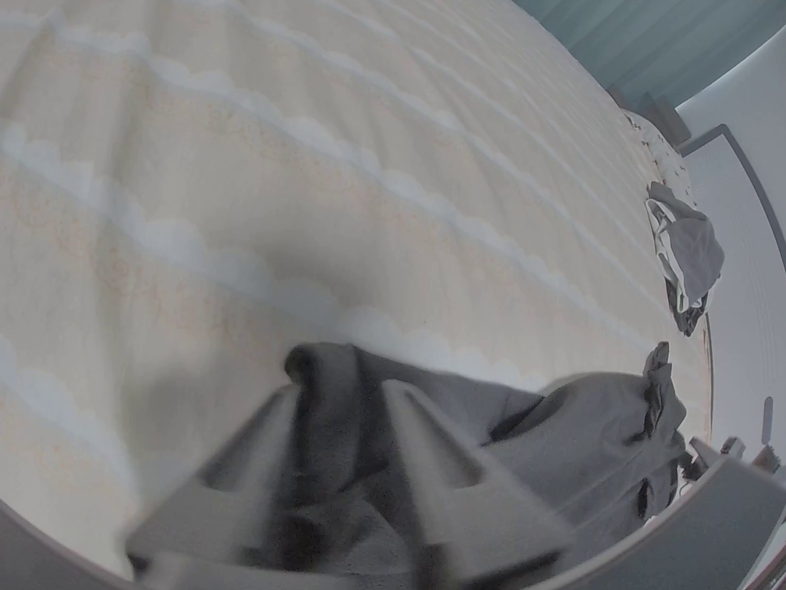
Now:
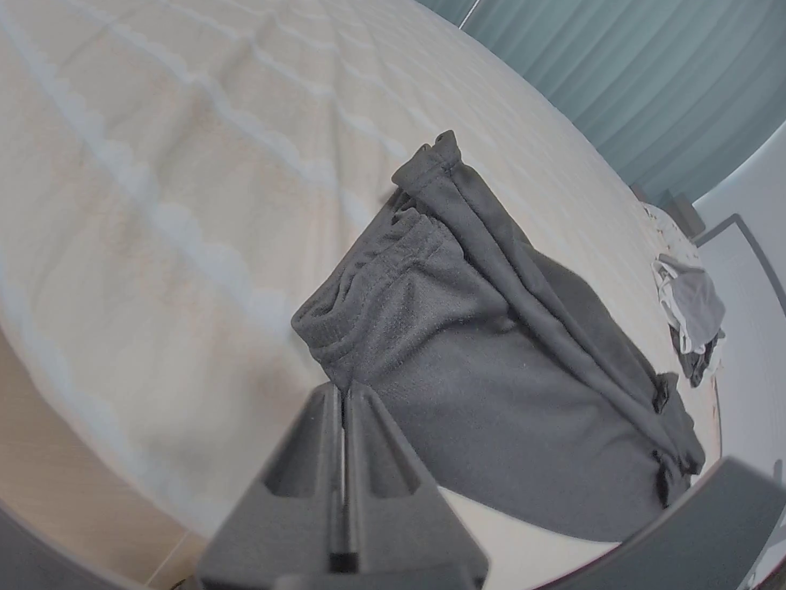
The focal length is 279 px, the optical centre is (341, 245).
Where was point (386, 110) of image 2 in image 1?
[235, 160]
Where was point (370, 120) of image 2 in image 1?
[195, 216]
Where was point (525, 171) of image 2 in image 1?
[507, 155]
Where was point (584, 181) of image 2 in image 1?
[573, 120]
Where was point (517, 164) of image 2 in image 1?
[495, 148]
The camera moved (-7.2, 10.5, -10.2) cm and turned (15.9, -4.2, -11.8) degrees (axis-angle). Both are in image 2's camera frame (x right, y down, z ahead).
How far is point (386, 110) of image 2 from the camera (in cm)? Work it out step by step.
Same point in image 1: (235, 160)
Lens distortion: too large to triangulate
Depth by eye ≈ 22.7 cm
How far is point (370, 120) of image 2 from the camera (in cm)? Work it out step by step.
Same point in image 1: (195, 216)
Lens distortion: too large to triangulate
Depth by eye ≈ 20.8 cm
